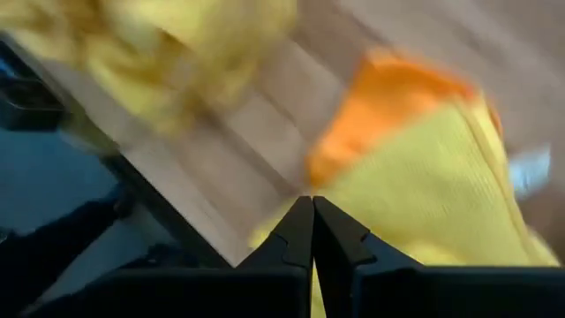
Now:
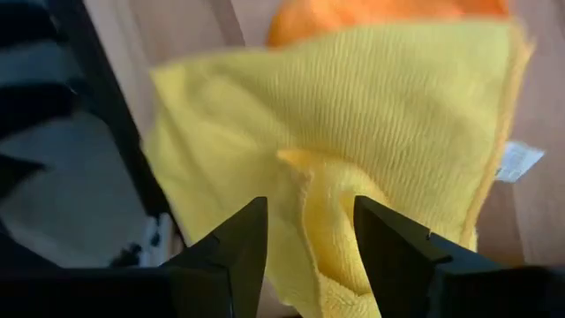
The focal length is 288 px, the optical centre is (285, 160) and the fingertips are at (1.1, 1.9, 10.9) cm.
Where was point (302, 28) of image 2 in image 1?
[328, 168]
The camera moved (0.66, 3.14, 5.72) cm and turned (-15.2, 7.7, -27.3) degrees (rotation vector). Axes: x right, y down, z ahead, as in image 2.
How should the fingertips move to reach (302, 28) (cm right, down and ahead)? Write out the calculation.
In image 1: (328, 168)
Lens distortion: small
Corrected for the turn = (328, 168) rotated by (15.2, -7.7, 27.3) degrees = (300, 104)
Parallax in y = 104 - 28 = 76 px
Pixels from centre = 104 - 160 = -56 px
Depth = (focal length * move down - pixels from centre * move ahead) / parallax = (288 * 3.14 - (-56) * 5.72) / 76 = (904.32 - (-320.32)) / 76 = 1224.64 / 76 = 16.1 cm
Right of the camera = (x - centre x) * depth / focal length = (302 - 285) * 16.1 / 288 = 1.0 cm
Down from the camera = (y - centre y) * depth / focal length = (28 - 160) * 16.1 / 288 = -7.4 cm
From the fingertips = (right, down, depth) - fingertips = (1.0, -7.4, 16.1) - (1.1, 1.9, 10.9) = (-0.1, -9.3, 5.2) cm
Would closing now pinch that exact spot? no
